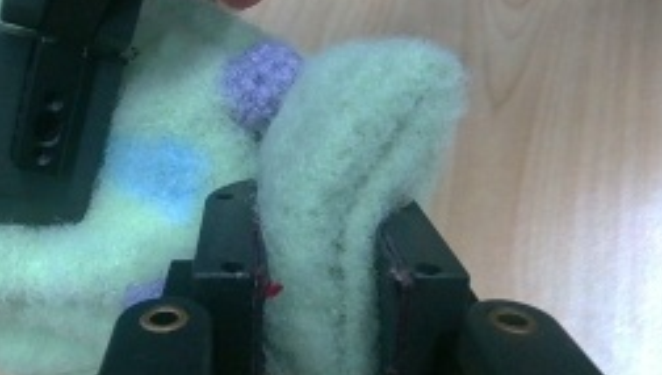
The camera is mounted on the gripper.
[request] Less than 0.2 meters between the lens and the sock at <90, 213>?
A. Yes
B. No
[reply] A.
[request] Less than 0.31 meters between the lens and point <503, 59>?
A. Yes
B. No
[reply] A.
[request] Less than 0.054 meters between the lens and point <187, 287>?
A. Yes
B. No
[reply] B.
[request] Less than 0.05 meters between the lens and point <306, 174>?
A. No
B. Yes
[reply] A.
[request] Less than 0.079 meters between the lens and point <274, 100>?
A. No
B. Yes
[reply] A.
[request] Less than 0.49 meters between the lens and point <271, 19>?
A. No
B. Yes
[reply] B.
